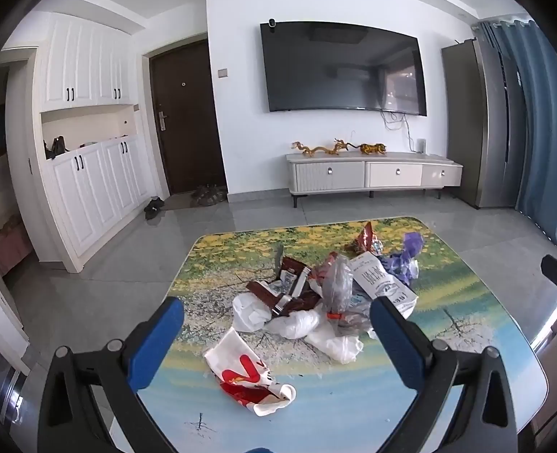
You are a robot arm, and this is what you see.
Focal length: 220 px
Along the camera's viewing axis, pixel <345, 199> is 190.8 centimetres out.
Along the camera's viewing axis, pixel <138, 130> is 209.1 centimetres out.
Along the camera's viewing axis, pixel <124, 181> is 190.0 centimetres out.
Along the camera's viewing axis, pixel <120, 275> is 119.6 centimetres out.
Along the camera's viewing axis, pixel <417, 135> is 180.8 centimetres out.
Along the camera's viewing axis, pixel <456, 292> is 27.3 centimetres out.
